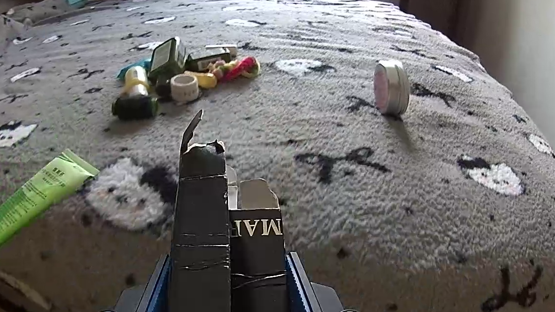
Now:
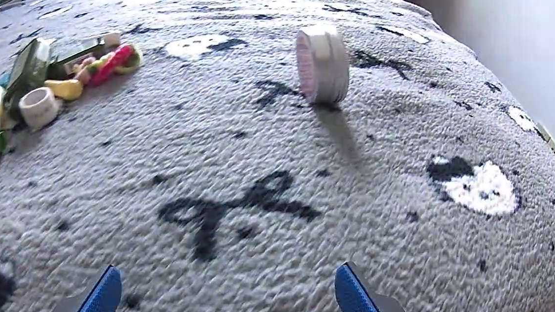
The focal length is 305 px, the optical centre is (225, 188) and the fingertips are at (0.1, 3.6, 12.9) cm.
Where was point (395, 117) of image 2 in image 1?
[438, 129]
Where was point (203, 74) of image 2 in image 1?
[308, 86]
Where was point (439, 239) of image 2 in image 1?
[462, 196]
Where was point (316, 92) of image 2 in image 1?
[386, 107]
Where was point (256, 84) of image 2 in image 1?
[346, 97]
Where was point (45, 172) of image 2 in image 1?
[201, 129]
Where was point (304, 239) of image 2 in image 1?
[381, 181]
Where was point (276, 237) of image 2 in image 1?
[366, 177]
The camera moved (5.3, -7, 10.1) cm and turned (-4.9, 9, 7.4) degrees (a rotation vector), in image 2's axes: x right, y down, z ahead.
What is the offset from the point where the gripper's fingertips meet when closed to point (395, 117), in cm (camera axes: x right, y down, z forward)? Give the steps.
Same point in image 1: (438, 129)
Lens distortion: too large to triangulate
Estimated depth ≈ 23.6 cm
Right of the camera ≈ 15.2 cm
Down from the camera ≈ -6.3 cm
Offset = (right, down, depth) − fingertips = (15.2, -6.3, 23.6) − (0.1, 3.6, 12.9) = (15.1, -9.9, 10.7) cm
Is that point where the fingertips would close? no
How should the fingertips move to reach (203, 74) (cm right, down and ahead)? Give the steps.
Same point in image 1: (308, 86)
Lens distortion: too large to triangulate
Estimated depth ≈ 28.2 cm
Right of the camera ≈ -2.1 cm
Down from the camera ≈ -11.1 cm
Offset = (right, down, depth) − fingertips = (-2.1, -11.1, 28.2) − (0.1, 3.6, 12.9) = (-2.2, -14.7, 15.3) cm
Is that point where the fingertips would close? no
